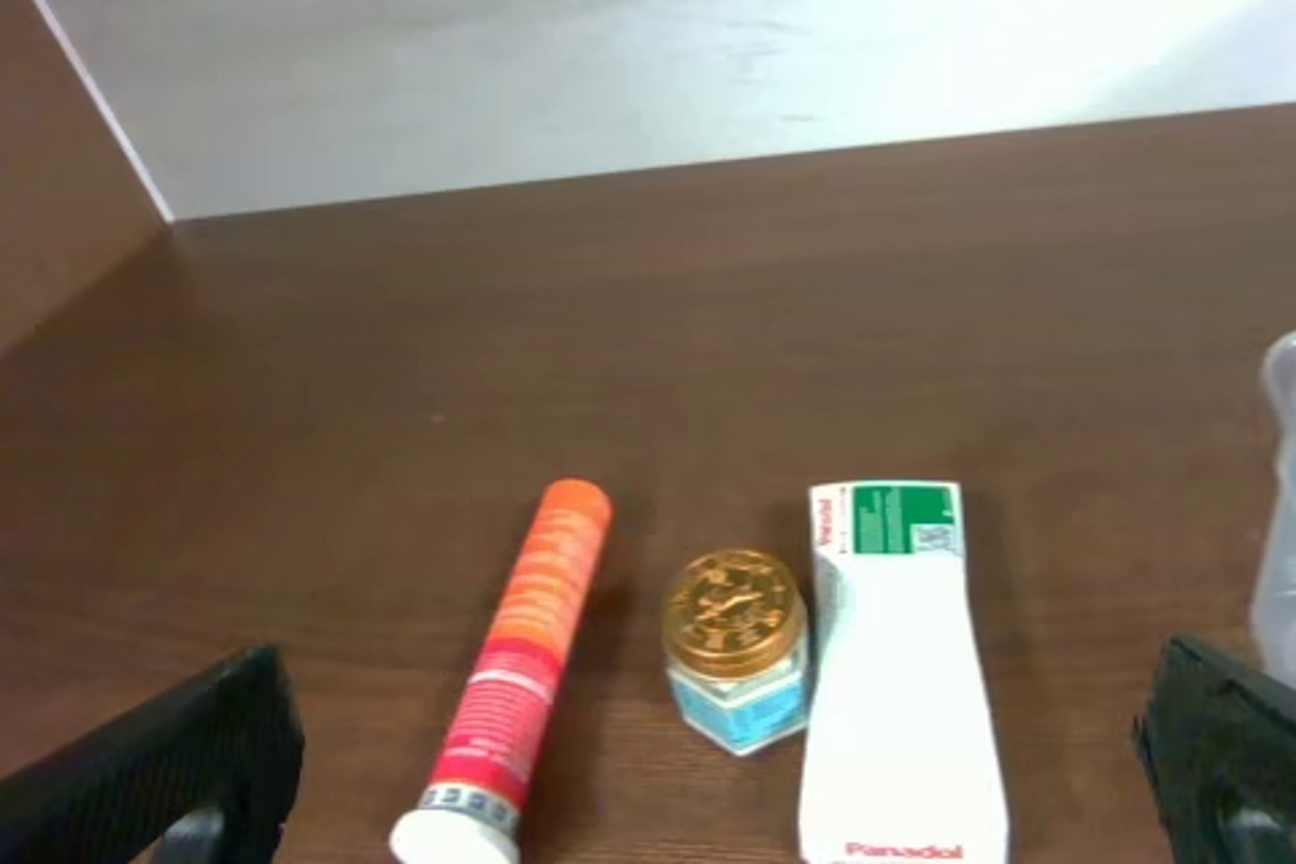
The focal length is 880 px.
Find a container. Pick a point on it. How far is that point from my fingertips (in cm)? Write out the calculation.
Where the fingertips would meet: pixel (719, 690), depth ≈ 9.5 cm
Container: pixel (735, 625), depth ≈ 24.3 cm
Ahead = object depth − fingertip depth = 24.3 − 9.5 = 14.8 cm
Right of the fingertips ≈ 0.3 cm
Down from the fingertips ≈ 3.4 cm
Straight-line distance = √(ahead² + right² + down²) = √(14.8² + 0.3² + 3.4²) = 15.2 cm
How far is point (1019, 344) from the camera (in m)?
0.404
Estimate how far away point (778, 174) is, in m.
0.590
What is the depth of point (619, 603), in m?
0.318
